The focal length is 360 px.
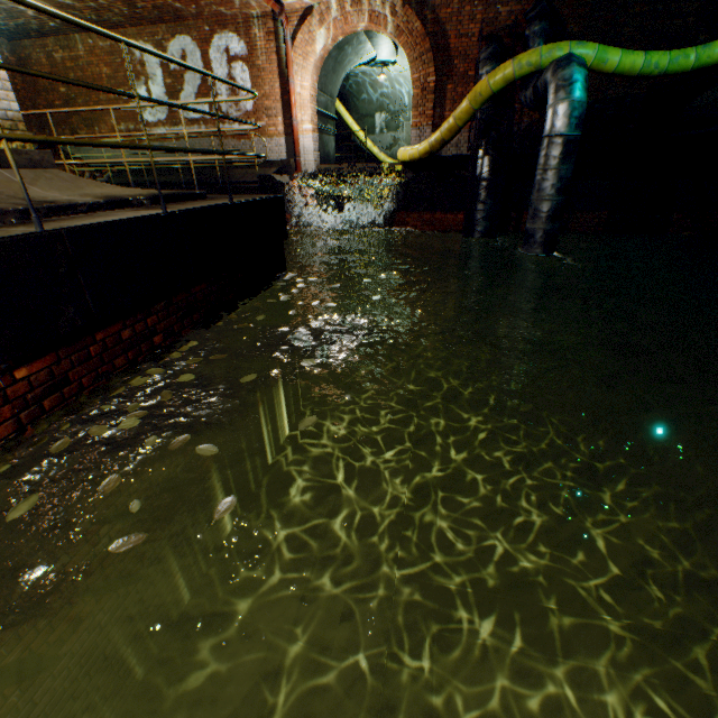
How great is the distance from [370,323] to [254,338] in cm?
686

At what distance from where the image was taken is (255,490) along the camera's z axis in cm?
583

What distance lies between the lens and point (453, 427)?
8.84m

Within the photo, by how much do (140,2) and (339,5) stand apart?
18.5ft

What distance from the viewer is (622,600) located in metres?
5.13

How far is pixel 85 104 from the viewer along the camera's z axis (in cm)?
1266

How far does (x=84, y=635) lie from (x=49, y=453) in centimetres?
168

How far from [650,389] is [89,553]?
11861 millimetres

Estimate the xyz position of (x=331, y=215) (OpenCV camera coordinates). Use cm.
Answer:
(-81, -424, 1063)

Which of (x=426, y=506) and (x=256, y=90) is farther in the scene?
(x=256, y=90)

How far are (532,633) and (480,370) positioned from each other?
661 cm

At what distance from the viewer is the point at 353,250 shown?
1096cm

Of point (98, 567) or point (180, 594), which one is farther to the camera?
point (180, 594)

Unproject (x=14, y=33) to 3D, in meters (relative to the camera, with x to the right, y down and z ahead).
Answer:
(-11.28, -10.65, 11.73)

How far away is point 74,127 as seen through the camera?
13109 mm

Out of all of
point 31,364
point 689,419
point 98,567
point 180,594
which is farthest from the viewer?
point 689,419

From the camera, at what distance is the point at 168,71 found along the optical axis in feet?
38.2

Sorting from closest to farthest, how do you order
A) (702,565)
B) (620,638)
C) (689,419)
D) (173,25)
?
(620,638), (702,565), (689,419), (173,25)

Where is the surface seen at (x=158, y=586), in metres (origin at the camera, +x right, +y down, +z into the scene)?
(-2.14, 2.42, 3.83)

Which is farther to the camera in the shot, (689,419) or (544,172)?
(689,419)

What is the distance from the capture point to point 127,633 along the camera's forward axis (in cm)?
346

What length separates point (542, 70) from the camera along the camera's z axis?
7.25 m

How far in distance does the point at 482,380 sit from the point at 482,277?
2849mm
